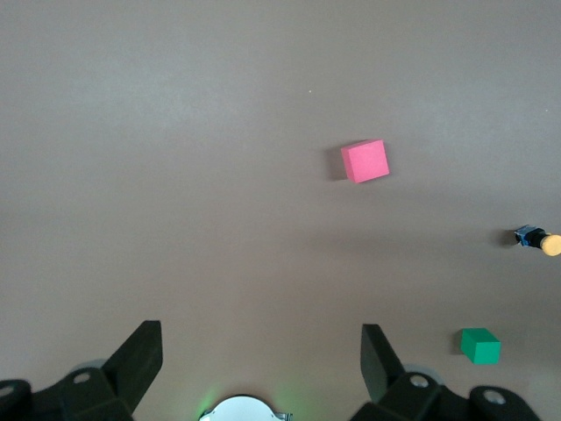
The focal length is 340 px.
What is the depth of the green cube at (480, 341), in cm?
68.0
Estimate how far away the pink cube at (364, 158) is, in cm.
56.4
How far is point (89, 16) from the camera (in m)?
0.558
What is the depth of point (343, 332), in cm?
70.3
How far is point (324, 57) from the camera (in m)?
0.584
